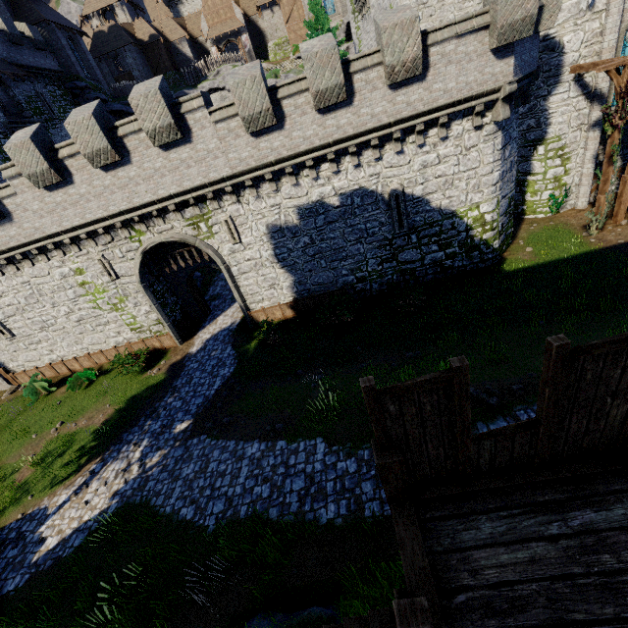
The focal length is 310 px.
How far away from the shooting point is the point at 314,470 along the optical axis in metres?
9.30

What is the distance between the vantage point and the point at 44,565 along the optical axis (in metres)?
10.5

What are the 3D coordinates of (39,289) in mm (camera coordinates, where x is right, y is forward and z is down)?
(-15749, 18031, -1381)

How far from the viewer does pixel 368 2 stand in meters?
23.0

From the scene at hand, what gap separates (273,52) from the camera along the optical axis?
157 feet

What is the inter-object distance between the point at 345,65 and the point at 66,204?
14118 mm

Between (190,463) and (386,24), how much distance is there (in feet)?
58.3

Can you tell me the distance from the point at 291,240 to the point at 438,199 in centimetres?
765

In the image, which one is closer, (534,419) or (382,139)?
(534,419)

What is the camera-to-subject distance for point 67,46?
114 feet

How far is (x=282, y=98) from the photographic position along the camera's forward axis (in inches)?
508

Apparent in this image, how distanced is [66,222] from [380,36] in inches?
639

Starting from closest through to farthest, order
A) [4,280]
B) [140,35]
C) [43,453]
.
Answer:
[43,453]
[4,280]
[140,35]

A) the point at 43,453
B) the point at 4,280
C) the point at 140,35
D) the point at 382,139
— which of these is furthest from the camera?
the point at 140,35

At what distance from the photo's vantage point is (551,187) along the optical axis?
19.3 metres

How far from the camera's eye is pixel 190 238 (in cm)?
1631

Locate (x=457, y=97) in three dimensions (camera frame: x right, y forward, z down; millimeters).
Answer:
(5923, 12938, -8915)

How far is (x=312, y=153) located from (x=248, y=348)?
1045cm

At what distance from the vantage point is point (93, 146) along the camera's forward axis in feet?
43.4

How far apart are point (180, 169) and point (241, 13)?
4896 cm

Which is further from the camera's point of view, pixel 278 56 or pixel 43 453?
pixel 278 56

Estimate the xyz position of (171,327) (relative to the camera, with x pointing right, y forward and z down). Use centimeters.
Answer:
(-881, 1938, 82)

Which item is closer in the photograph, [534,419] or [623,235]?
[534,419]
